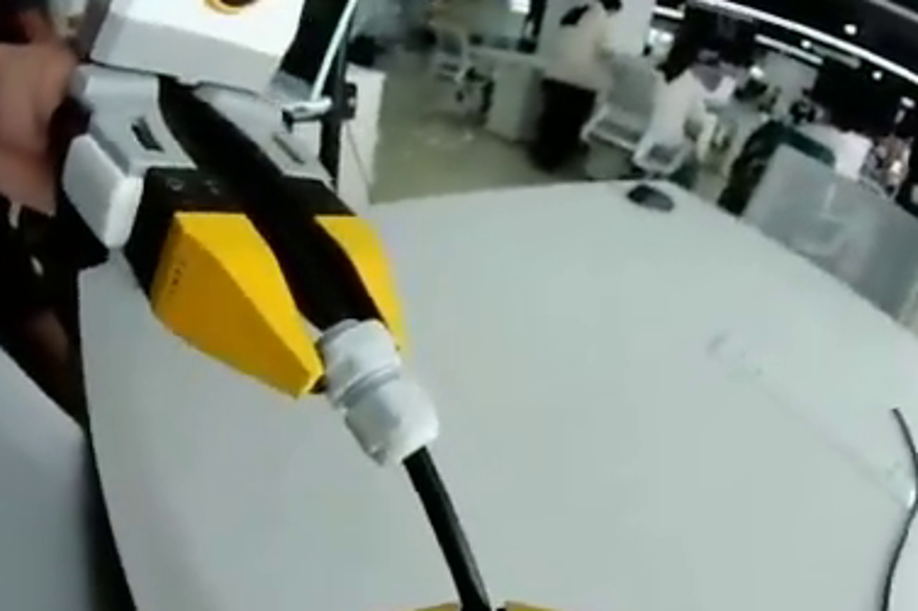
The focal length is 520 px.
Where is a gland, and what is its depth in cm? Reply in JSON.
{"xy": [373, 390], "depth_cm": 11.0}
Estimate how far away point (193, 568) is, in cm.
24.6
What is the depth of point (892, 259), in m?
0.781
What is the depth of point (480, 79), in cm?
402.0
